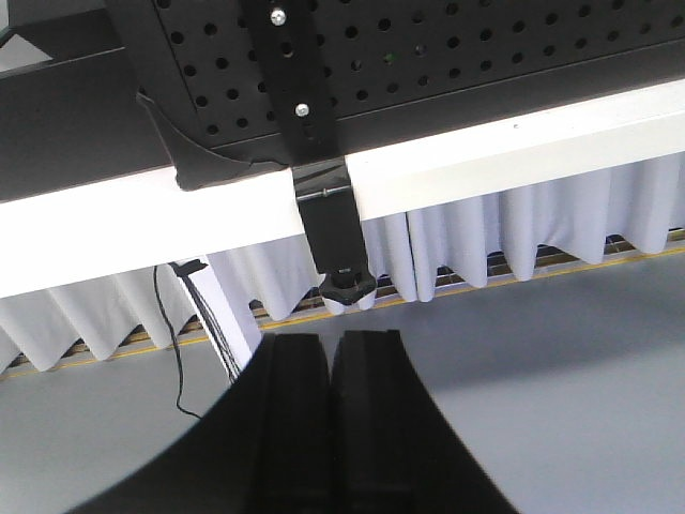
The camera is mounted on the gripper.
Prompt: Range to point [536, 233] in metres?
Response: I'd estimate 1.27 m.

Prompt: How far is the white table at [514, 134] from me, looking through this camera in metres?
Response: 0.28 m, roughly.

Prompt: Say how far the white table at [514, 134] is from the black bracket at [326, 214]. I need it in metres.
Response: Approximately 0.11 m.

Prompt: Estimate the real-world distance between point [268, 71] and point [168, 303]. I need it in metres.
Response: I get 1.18 m.

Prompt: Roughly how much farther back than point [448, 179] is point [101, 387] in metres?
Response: Roughly 1.07 m farther from the camera.

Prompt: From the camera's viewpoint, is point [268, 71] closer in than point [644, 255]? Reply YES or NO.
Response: YES.

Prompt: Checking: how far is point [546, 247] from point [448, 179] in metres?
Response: Roughly 1.21 m in a straight line.

